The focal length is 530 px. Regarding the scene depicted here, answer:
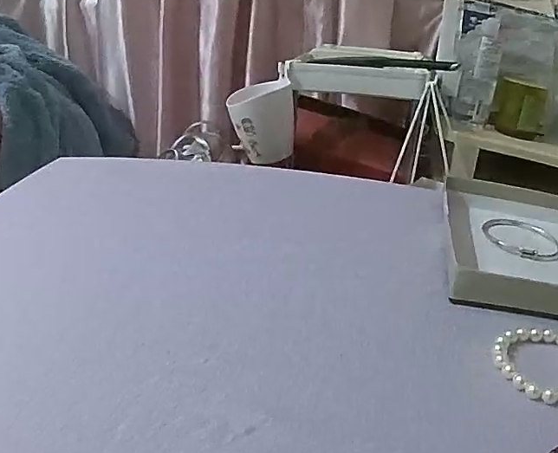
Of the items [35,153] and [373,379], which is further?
[35,153]

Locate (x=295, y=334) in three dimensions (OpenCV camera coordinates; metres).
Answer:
(0.009, 0.063, 0.307)

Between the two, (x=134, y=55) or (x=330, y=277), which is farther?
(x=134, y=55)

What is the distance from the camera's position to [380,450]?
225 millimetres

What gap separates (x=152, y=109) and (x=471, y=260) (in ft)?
3.260

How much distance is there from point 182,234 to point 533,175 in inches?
26.70

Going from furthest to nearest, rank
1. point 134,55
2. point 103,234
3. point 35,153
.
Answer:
point 134,55
point 35,153
point 103,234

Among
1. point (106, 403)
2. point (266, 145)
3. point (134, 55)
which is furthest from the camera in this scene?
point (134, 55)

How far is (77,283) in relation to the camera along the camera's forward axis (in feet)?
1.202

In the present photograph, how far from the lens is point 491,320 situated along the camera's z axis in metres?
0.322

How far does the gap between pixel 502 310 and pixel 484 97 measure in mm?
574

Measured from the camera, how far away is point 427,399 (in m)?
0.255

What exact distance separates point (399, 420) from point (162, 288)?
0.613 ft

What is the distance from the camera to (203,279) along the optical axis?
1.196ft

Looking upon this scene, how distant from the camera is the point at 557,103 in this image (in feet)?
2.680

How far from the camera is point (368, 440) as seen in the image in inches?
9.11

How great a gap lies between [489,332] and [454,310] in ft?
0.098

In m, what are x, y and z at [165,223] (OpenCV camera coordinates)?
(-0.097, -0.005, 0.449)

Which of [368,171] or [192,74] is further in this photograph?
[192,74]

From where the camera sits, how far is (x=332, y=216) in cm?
46.0

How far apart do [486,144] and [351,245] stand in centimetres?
46.2

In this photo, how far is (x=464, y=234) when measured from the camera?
434 mm

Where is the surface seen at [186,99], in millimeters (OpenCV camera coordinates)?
(-218, -299, 1204)
